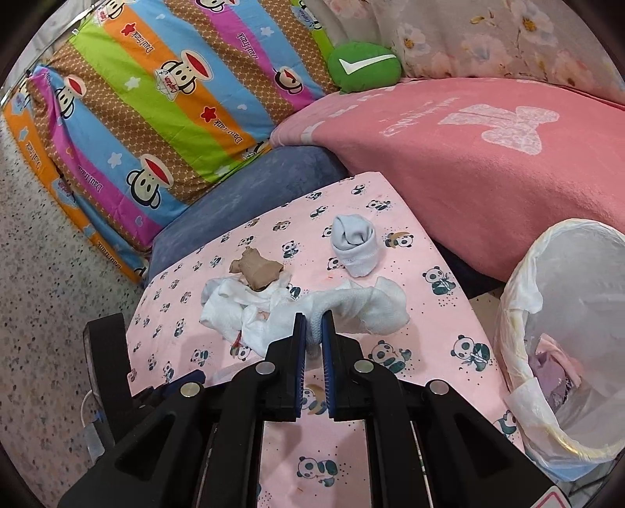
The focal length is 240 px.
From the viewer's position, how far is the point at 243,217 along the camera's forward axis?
645mm

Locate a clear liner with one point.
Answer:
[520,297]

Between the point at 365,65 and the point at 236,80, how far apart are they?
22.32 inches

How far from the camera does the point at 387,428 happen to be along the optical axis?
0.168 feet

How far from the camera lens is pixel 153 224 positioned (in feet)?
2.695

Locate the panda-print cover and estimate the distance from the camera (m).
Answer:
[406, 345], 0.183 m

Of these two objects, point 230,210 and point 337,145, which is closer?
point 337,145

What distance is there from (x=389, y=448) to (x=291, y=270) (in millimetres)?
279

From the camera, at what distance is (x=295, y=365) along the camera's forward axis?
0.083 meters

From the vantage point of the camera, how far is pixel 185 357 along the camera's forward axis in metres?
0.290

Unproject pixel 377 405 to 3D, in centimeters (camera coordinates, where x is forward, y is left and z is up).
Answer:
(6.0, -1.8, -4.1)

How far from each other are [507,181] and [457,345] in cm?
23.5

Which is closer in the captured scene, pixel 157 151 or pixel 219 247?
pixel 219 247

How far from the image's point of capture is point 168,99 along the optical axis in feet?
2.041

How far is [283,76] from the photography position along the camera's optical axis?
801mm

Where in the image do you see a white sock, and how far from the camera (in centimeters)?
[363, 309], 13.9 centimeters

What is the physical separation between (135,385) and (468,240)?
639 millimetres

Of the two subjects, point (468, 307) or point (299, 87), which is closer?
point (468, 307)

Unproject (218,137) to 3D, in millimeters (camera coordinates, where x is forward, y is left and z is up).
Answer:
(814, 376, 499)

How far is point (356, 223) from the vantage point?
0.230 m
